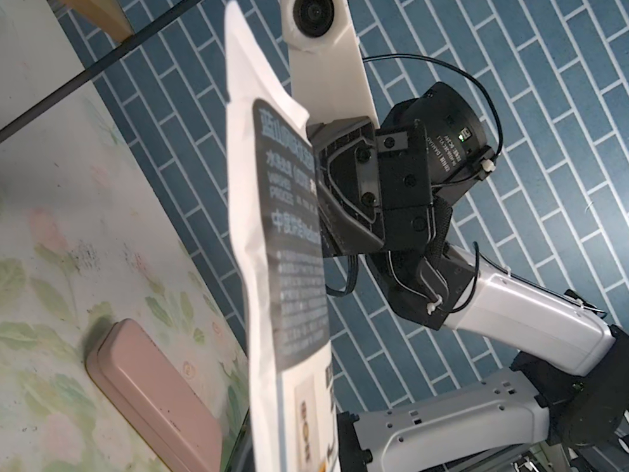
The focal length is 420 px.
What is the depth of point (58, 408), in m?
0.31
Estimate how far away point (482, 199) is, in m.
0.72
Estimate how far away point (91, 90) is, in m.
0.66
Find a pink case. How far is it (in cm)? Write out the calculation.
Location: (132, 372)
Edges: (133, 426), (186, 382)
Span in the image = sqrt((186 - 133)^2 + (426 - 382)^2) = 69 px
Real span: about 6.3 cm
Depth = focal length * real span / span in the image = 420 * 6.3 / 69 = 38.3 cm
